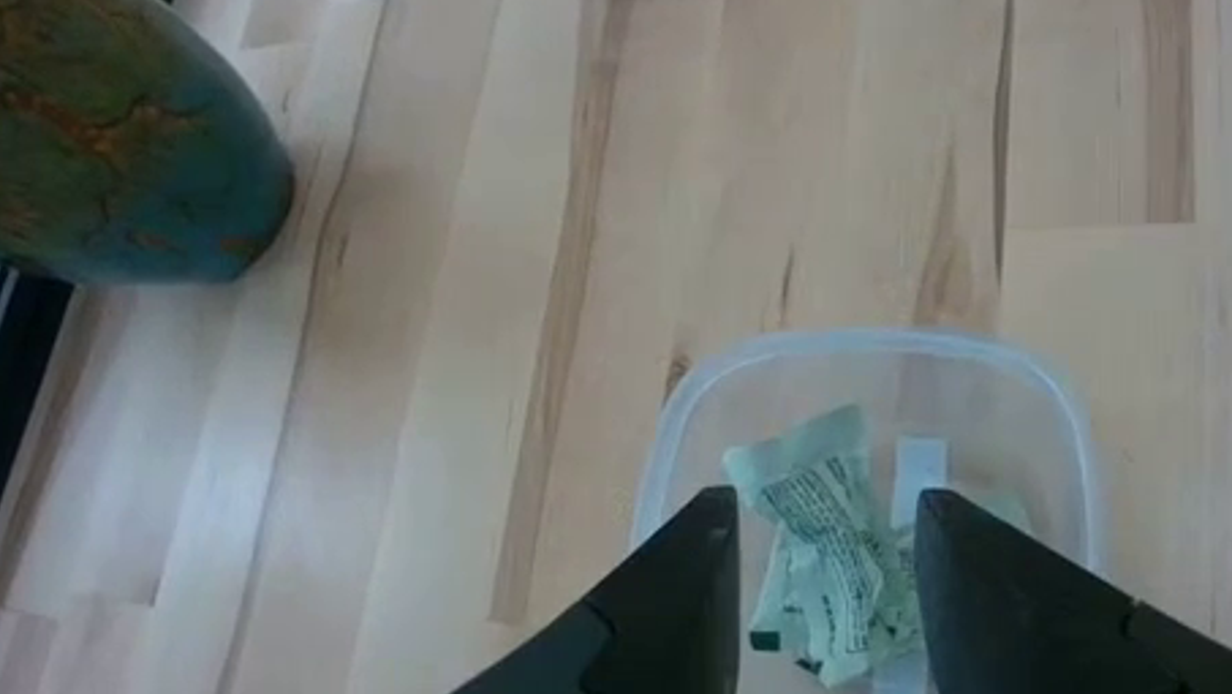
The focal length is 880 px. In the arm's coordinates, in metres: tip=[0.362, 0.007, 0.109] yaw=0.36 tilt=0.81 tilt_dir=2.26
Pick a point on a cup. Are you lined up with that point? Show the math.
Cup: pixel (80, 161)
Spot straight below the gripper: (940, 625)
Gap right in the picture ≈ -0.211 m
Gap up in the picture ≈ 0.120 m
Picture right, in the arm's axes = (cos(yaw), sin(yaw)) = (cos(0.36), sin(0.36)) = (0.936, 0.352)
Picture up, in the arm's axes = (-sin(yaw), cos(yaw)) = (-0.352, 0.936)
Move = gap right × picture right + gap up × picture up = -0.211 × (0.936, 0.352) + 0.120 × (-0.352, 0.936) = (-0.240, 0.038) m
Goal = tip + move = (0.362, 0.007) + (-0.240, 0.038) = (0.122, 0.045) m
Distance to move = √((-0.240)² + 0.038²) = 0.243 m
Lined up (within 0.02 m)? 0.243 ≥ 0.02, so no
